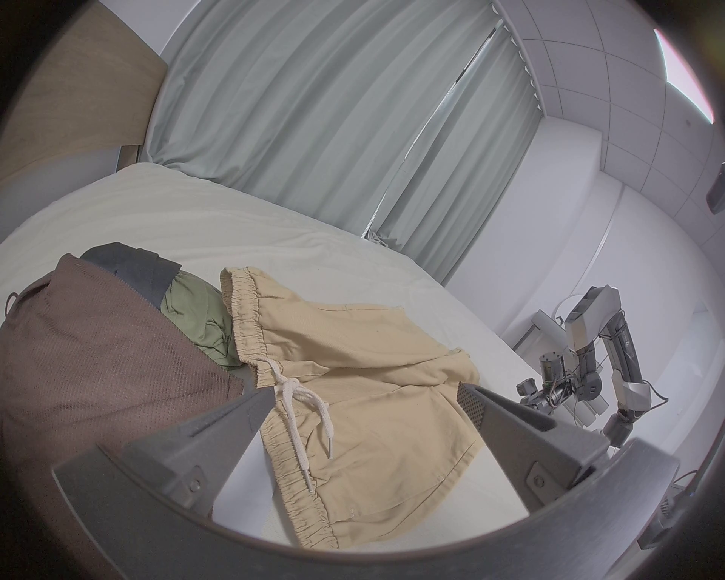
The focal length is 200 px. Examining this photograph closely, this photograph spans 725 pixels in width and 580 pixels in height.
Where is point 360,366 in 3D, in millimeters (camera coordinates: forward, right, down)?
(222, -2, 90)

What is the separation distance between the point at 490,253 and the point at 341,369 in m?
2.303

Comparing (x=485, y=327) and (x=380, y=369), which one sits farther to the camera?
(x=485, y=327)

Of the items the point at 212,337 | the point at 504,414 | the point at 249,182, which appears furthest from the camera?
the point at 249,182

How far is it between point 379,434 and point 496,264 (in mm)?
2298

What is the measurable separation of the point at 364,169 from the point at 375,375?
3.956 ft

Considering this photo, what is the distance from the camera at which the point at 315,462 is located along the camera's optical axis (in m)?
0.136

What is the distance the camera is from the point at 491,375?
1.629 ft

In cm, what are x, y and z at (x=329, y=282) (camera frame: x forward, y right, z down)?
(49.2, -8.3, -2.1)

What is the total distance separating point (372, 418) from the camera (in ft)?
0.742

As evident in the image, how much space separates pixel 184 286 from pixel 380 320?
1.250 feet

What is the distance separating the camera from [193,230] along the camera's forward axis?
344mm

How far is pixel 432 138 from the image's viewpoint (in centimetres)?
110.2

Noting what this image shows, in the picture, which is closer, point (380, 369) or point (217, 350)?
point (217, 350)

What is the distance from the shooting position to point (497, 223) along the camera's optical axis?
187.0cm

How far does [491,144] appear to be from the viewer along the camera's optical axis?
1.310m

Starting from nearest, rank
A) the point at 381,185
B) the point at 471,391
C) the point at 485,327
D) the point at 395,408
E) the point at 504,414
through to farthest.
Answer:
the point at 504,414, the point at 471,391, the point at 395,408, the point at 485,327, the point at 381,185

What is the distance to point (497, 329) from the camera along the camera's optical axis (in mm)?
1935

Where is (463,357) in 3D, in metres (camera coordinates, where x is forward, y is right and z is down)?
(0.377, 0.215, 0.143)

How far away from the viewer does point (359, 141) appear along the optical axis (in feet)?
3.176

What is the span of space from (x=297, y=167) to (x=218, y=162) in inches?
16.28

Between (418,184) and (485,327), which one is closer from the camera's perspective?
(485,327)

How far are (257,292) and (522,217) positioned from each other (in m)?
2.533
